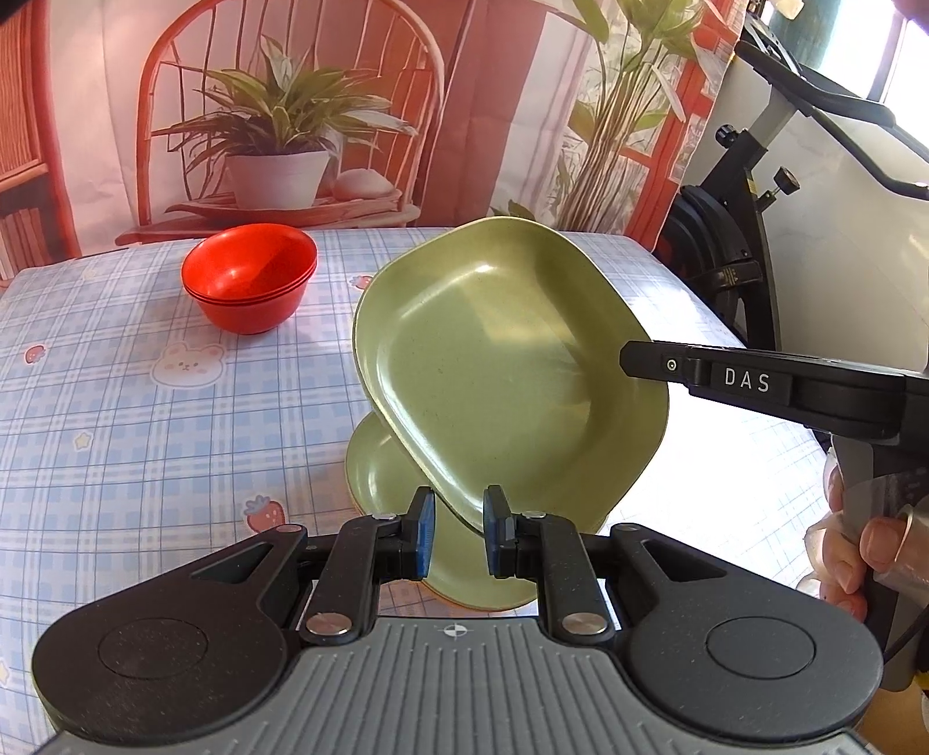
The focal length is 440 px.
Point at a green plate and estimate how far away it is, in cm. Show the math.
Location: (500, 360)
Opposite edges: (417, 246), (613, 507)
Apparent size = √((613 − 417)² + (507 − 246)²) = 326 px
Real size ≈ 15.2 cm
Depth = focal length × real size / apparent size = 440 × 15.2 / 326 = 20.5 cm
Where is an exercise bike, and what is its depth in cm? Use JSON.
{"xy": [726, 262], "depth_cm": 74.9}
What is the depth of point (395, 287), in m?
0.19
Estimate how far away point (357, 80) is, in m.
0.44
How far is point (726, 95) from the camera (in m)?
0.82
